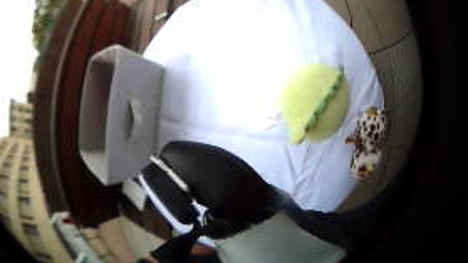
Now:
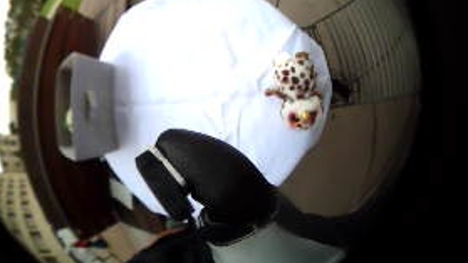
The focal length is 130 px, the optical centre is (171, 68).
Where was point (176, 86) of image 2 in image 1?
[258, 116]
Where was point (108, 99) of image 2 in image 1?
[155, 112]
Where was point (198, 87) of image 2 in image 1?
[284, 123]
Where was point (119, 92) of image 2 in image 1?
[171, 106]
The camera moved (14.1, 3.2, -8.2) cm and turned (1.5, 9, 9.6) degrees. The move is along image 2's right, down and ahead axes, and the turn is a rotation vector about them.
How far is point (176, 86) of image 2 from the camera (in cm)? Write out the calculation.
Match in image 1: (258, 116)
Lens distortion: too large to triangulate
Estimated depth: about 33.2 cm
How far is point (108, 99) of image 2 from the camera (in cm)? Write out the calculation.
Match in image 1: (155, 112)
Lens distortion: too large to triangulate
Estimated depth: about 41.5 cm
